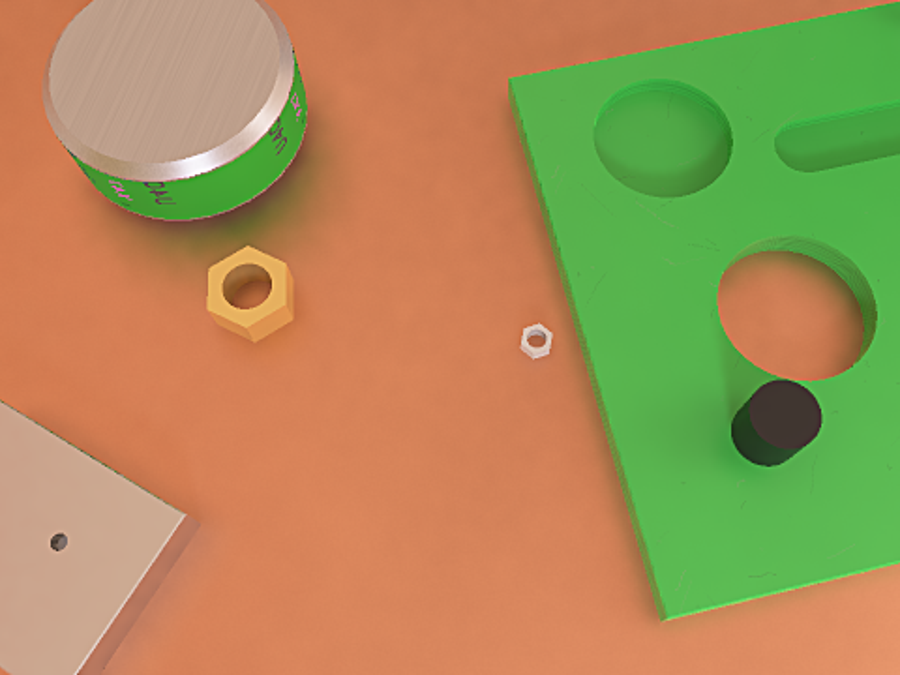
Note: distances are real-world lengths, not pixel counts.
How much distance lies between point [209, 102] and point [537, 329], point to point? Approx. 13.1 centimeters.
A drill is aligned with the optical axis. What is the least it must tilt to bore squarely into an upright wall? Approx. 69 degrees.
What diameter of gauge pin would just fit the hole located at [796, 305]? Approx. 5.2 centimeters.
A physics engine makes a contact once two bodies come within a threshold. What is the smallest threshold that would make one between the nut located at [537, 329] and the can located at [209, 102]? Approx. 10.4 centimeters.
